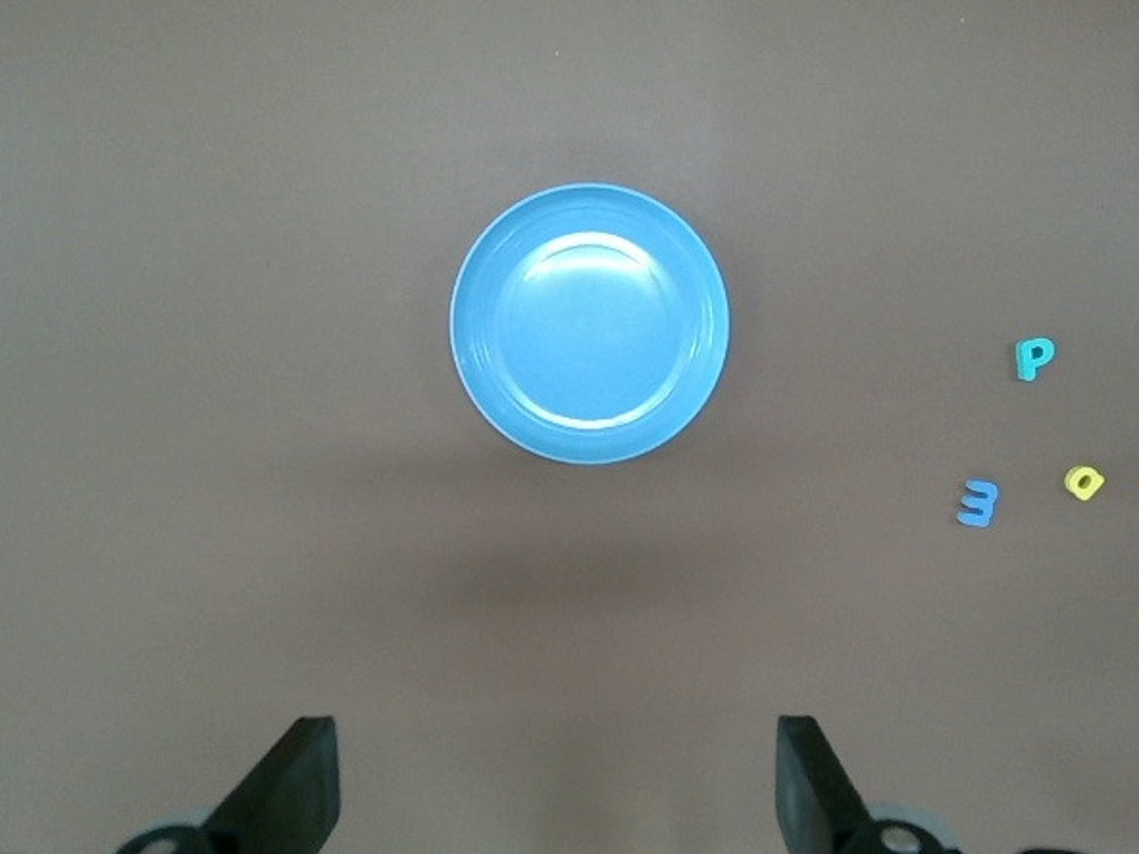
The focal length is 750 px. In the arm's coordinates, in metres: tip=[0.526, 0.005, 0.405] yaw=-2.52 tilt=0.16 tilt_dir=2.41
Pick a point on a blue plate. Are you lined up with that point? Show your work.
Blue plate: pixel (589, 306)
Spot straight below the gripper: (572, 403)
Gap right in the picture ≈ 0.016 m
Gap up in the picture ≈ 0.070 m
Picture right, in the arm's axes = (cos(yaw), sin(yaw)) = (cos(-2.52), sin(-2.52)) = (-0.813, -0.582)
Picture up, in the arm's axes = (-sin(yaw), cos(yaw)) = (0.582, -0.813)
Move = gap right * picture right + gap up * picture up = 0.016 * (-0.813, -0.582) + 0.070 * (0.582, -0.813) = (0.028, -0.066) m
Target = tip + move = (0.526, 0.005) + (0.028, -0.066) = (0.554, -0.061) m
Distance to move = sqrt(0.028^2 + (-0.066)^2) = 0.072 m
Lined up (within 0.02 m)? 0.072 >= 0.02, so no
